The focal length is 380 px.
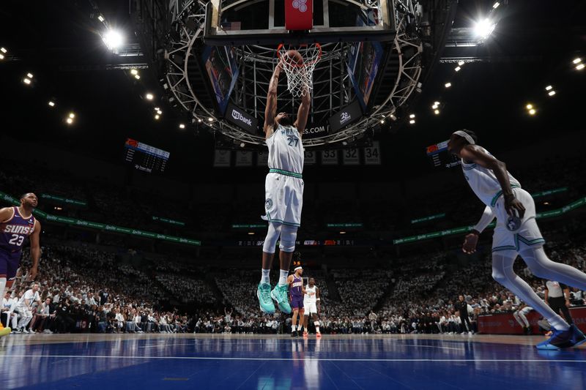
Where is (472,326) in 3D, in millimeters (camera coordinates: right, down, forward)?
(7696, 5665, 16328)

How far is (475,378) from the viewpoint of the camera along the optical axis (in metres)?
2.43

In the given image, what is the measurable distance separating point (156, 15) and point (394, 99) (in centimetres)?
1019

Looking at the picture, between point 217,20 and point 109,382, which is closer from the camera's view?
point 109,382

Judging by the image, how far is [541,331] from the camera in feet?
39.1

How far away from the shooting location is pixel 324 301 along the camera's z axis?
100 ft

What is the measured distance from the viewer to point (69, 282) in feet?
71.3

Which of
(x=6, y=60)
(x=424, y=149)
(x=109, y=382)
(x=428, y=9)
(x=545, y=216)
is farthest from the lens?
(x=424, y=149)

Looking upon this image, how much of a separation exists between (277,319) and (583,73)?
2340cm

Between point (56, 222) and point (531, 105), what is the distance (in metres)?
35.8

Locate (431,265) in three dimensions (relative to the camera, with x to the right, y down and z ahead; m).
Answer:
(12.20, 6.18, 33.41)

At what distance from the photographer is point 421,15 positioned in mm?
11750

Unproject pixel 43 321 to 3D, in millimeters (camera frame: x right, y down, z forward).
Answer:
(-9317, 4734, 14195)

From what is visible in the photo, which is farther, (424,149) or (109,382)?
(424,149)

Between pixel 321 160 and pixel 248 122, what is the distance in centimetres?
1551

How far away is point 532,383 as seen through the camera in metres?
2.19

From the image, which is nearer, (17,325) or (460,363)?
(460,363)

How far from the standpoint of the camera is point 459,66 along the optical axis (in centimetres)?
1756

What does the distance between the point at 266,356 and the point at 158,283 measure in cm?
2897

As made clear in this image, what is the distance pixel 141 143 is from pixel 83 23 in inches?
644

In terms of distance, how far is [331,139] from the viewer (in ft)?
61.6

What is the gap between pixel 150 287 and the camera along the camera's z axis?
29.5 meters

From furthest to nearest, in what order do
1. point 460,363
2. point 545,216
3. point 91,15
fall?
point 545,216
point 91,15
point 460,363
